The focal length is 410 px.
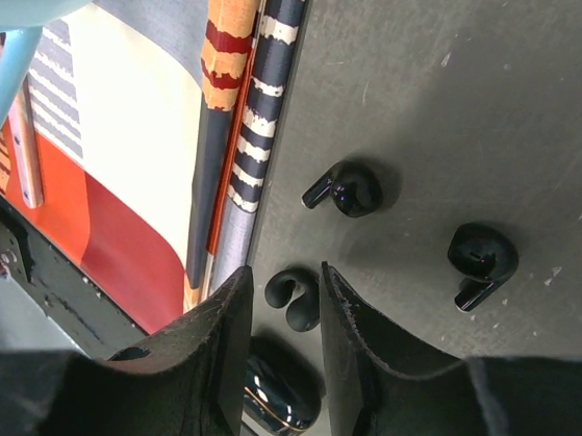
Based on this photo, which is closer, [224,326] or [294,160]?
[224,326]

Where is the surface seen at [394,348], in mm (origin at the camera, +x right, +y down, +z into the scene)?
(20, 25, 78)

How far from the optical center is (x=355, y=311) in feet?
0.327

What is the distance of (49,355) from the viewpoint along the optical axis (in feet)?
0.115

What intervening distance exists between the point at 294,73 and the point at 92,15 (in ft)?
0.330

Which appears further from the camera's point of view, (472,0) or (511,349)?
(511,349)

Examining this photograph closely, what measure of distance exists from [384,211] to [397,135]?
1.01 inches

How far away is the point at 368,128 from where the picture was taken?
122 millimetres

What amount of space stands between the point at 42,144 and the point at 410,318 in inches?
9.32

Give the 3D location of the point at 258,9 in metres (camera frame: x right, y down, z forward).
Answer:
(-0.009, -0.060, 0.118)

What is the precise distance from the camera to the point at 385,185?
0.416 feet

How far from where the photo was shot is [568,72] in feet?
0.288

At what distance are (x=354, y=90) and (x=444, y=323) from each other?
82 millimetres

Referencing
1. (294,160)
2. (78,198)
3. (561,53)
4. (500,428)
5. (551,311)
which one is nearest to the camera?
(500,428)

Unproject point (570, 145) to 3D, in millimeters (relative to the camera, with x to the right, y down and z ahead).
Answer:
(65, -17, 94)

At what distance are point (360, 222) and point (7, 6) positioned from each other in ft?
0.420

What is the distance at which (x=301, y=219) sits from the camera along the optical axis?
0.154 meters

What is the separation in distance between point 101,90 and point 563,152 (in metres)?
0.184

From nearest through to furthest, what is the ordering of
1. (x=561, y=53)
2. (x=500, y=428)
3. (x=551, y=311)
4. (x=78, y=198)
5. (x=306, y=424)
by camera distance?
(x=500, y=428)
(x=561, y=53)
(x=551, y=311)
(x=306, y=424)
(x=78, y=198)

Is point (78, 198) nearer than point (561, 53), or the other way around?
point (561, 53)

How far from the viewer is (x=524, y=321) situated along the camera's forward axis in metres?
0.120

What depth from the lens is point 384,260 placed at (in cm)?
14.0

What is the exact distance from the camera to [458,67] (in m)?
0.100
